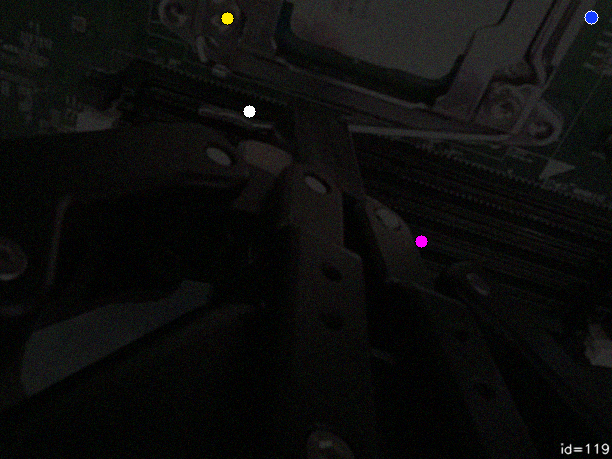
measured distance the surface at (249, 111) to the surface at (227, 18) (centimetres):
2.7
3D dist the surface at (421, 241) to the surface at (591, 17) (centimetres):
7.4
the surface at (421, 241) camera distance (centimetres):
19.0
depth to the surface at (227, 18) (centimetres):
15.2
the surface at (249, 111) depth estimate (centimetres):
17.1
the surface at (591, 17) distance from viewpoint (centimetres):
14.6
